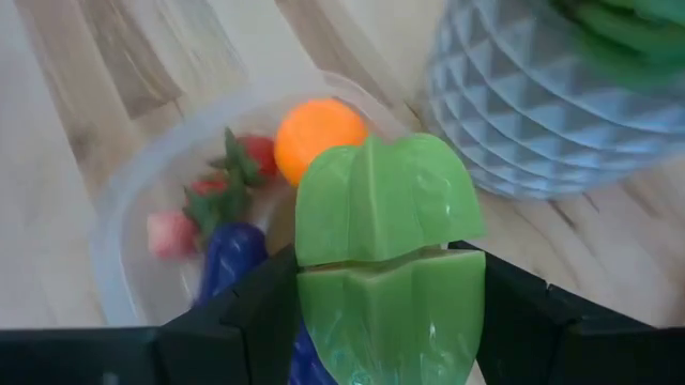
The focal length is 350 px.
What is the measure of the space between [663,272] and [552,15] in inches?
7.52

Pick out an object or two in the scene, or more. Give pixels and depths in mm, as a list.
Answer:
- light green ribbed toy fruit (382, 241): 81 mm

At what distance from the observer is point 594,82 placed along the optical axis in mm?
106

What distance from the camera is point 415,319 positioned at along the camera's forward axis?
0.08 m

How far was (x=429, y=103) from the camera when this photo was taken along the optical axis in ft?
0.66

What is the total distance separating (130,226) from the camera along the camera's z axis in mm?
221

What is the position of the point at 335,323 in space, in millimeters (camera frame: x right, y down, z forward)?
(-2, 33, 89)

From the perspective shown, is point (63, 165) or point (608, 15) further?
point (63, 165)

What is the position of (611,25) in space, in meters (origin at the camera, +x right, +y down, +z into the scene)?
(0.074, -0.047, 0.094)

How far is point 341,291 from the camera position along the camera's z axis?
87 mm

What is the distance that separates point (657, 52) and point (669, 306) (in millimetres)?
181

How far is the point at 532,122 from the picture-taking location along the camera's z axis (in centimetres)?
13.6

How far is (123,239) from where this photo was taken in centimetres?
21.8

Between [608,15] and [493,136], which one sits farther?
[493,136]

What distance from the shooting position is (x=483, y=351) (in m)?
0.08

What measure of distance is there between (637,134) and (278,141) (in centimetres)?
15.3

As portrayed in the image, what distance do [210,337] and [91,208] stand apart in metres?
0.23

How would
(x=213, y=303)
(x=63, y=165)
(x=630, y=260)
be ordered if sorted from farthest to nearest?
(x=63, y=165) > (x=630, y=260) > (x=213, y=303)
